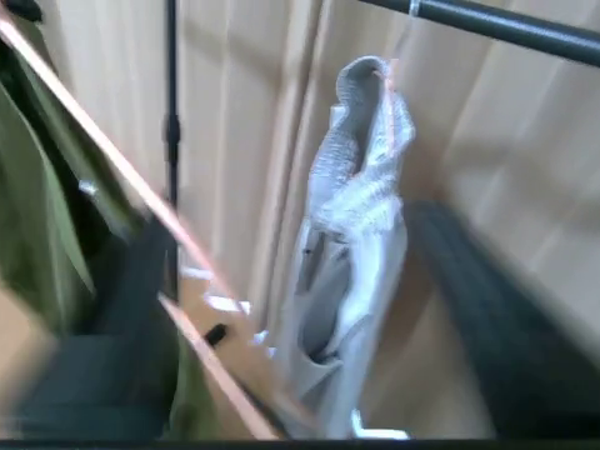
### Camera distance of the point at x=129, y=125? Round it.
115 centimetres

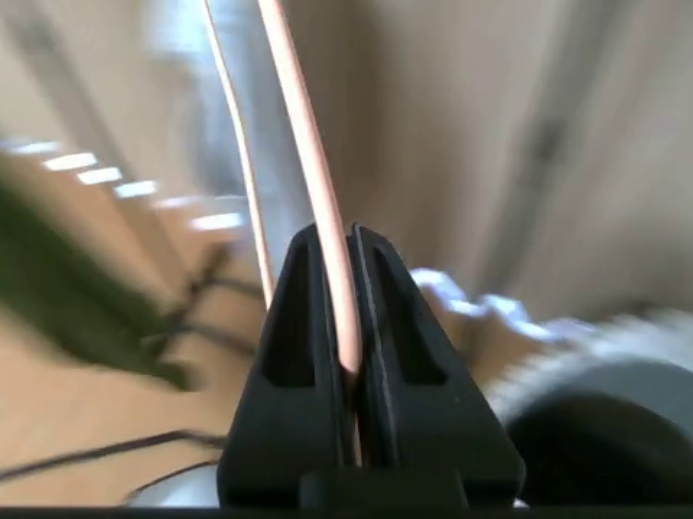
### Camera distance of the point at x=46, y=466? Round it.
107 centimetres

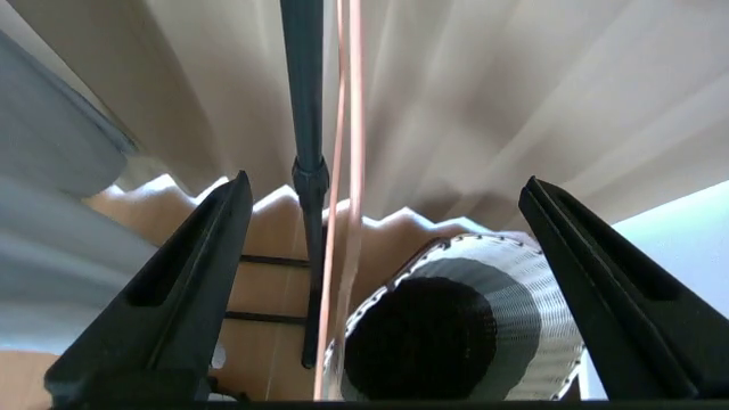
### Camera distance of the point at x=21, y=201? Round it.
33 centimetres

